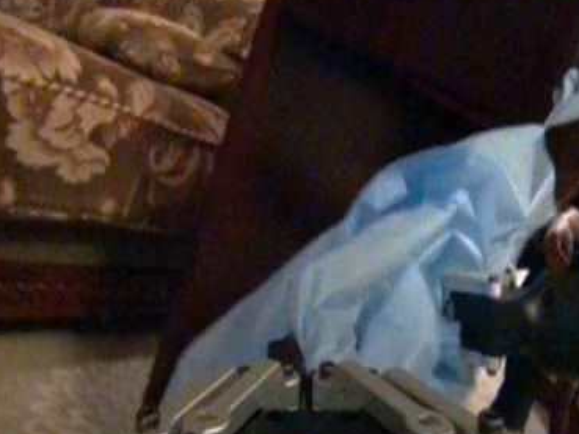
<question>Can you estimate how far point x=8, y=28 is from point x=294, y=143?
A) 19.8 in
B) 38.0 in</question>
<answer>A</answer>
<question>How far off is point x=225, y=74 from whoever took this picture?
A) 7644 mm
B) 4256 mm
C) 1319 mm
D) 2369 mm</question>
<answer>C</answer>
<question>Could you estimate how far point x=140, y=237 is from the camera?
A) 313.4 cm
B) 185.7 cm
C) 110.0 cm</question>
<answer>C</answer>
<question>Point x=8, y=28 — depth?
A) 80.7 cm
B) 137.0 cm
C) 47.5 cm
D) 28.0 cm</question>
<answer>A</answer>
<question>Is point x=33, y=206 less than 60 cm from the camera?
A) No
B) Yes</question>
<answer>A</answer>
